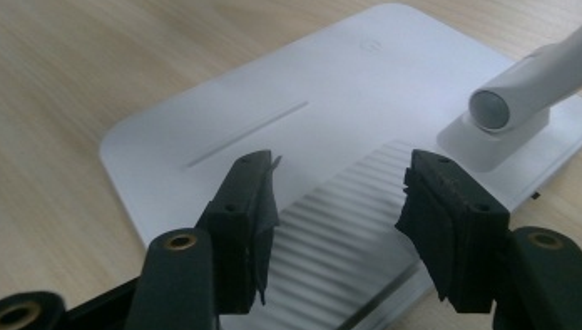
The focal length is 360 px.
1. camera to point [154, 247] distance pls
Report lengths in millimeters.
65mm or so.
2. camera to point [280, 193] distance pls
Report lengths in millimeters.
110mm or so.
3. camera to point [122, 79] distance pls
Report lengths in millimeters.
184mm or so.
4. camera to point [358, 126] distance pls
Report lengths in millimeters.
137mm or so.
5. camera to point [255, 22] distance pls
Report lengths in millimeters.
210mm or so.
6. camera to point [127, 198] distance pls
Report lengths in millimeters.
137mm or so.
